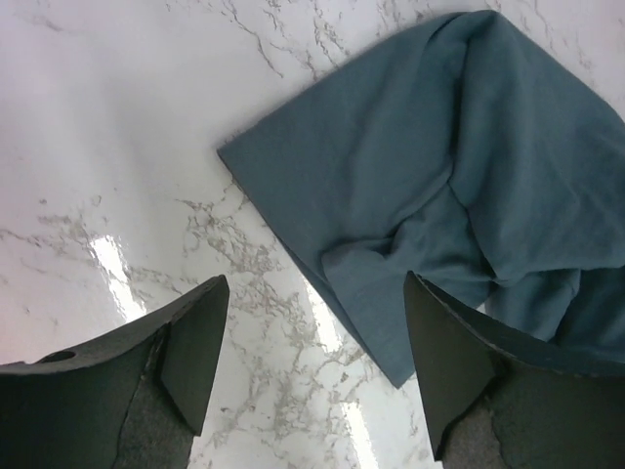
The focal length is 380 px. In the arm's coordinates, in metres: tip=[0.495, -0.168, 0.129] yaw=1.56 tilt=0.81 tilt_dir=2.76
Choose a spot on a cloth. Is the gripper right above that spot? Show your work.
Cloth: pixel (452, 158)
Where the gripper would land: (254, 242)
Error right in the image ≈ 0.149 m
Error up in the image ≈ 0.057 m
Image right, in the arm's axes = (cos(yaw), sin(yaw)) = (cos(1.56), sin(1.56)) = (0.011, 1.000)
Image up, in the arm's axes = (-sin(yaw), cos(yaw)) = (-1.000, 0.011)
Move = error right * image right + error up * image up = 0.149 * (0.011, 1.000) + 0.057 * (-1.000, 0.011) = (-0.055, 0.150) m
Target = tip + move = (0.495, -0.168) + (-0.055, 0.150) = (0.440, -0.018) m
Length of the move = sqrt((-0.055)^2 + 0.150^2) = 0.160 m
Lined up (within 0.02 m)? 0.160 >= 0.02, so no
